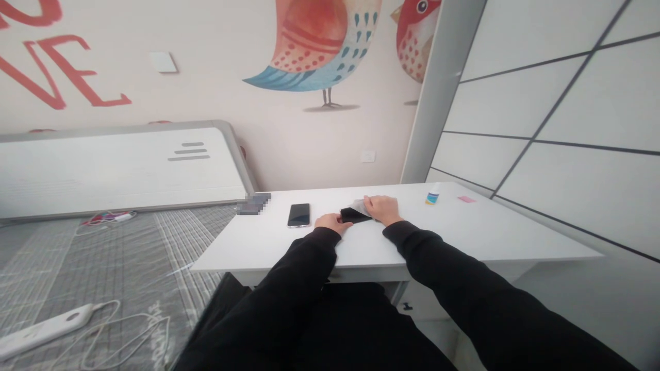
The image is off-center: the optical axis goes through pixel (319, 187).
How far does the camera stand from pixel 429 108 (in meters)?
0.808

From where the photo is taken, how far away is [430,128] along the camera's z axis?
2.735 feet

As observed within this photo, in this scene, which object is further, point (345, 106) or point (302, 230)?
point (345, 106)

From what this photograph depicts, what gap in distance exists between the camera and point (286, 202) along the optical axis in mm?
642

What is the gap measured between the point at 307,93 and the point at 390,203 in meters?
0.808

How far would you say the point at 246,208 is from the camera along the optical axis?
0.637m

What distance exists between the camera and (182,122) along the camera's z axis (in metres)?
0.838

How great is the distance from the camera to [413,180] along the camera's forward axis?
1.059 m

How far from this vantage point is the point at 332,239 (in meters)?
0.391

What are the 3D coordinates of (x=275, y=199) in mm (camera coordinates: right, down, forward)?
(-185, 64, 681)

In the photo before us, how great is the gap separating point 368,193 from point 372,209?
15.3cm

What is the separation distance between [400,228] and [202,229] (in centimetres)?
85.8

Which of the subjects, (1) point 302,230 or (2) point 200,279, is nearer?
(1) point 302,230

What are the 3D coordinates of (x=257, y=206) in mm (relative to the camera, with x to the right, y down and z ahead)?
(-244, 94, 638)

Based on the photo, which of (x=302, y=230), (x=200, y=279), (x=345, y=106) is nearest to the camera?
(x=302, y=230)

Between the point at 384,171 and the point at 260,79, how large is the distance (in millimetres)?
955

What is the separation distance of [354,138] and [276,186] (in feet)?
2.099

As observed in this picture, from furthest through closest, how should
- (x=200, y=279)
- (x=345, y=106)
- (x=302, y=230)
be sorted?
(x=345, y=106)
(x=200, y=279)
(x=302, y=230)

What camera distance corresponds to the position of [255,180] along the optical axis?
1.041 meters

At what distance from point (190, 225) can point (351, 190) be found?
2.732 ft

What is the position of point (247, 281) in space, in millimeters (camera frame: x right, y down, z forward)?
(-189, 325, 427)

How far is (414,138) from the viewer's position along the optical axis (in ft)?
3.081
